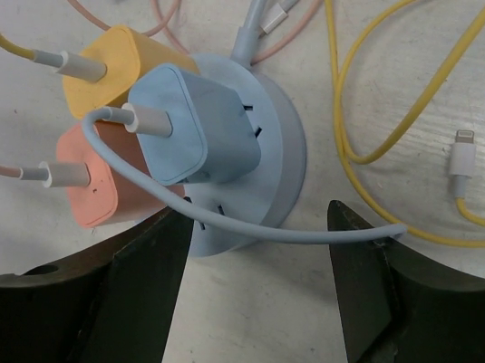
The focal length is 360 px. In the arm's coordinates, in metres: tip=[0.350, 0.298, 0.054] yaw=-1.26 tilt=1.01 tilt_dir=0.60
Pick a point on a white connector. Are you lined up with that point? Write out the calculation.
White connector: at (461, 160)
Spot straight below the gripper: (267, 208)
Error right in the picture ≈ 0.078 m
Error up in the picture ≈ 0.021 m
Picture right, in the arm's axes = (cos(yaw), sin(yaw)) = (cos(-1.26), sin(-1.26)) = (0.306, -0.952)
Picture up, in the arm's axes = (-sin(yaw), cos(yaw)) = (0.952, 0.306)
Move = error right × picture right + error up × picture up = 0.078 × (0.306, -0.952) + 0.021 × (0.952, 0.306) = (0.044, -0.068) m
Target = tip + move = (0.350, 0.298) + (0.044, -0.068) = (0.394, 0.230) m
Distance to move = √(0.044² + (-0.068)²) = 0.081 m
Lined up (within 0.02 m)? 0.081 ≥ 0.02, so no
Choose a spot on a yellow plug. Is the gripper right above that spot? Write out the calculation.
Yellow plug: at (130, 53)
Spot straight below the gripper: (267, 208)
Error right in the picture ≈ -0.034 m
Error up in the picture ≈ 0.059 m
Picture right, in the arm's axes = (cos(yaw), sin(yaw)) = (cos(-1.26), sin(-1.26)) = (0.306, -0.952)
Picture up, in the arm's axes = (-sin(yaw), cos(yaw)) = (0.952, 0.306)
Move = error right × picture right + error up × picture up = -0.034 × (0.306, -0.952) + 0.059 × (0.952, 0.306) = (0.046, 0.050) m
Target = tip + move = (0.350, 0.298) + (0.046, 0.050) = (0.396, 0.348) m
Distance to move = √(0.046² + 0.050²) = 0.068 m
Lined up (within 0.02 m)? 0.068 ≥ 0.02, so no
